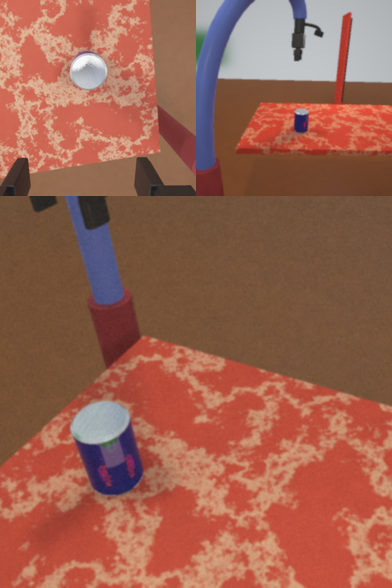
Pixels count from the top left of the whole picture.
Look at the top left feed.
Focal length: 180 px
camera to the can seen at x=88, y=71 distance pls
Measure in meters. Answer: 0.357
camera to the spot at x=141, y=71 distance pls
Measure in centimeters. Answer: 47.9
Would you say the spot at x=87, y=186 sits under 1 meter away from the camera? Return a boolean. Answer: false
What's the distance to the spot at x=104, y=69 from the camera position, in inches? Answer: 14.1
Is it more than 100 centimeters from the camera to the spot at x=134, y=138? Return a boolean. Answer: false
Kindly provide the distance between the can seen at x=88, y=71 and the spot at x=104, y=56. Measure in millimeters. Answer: 120
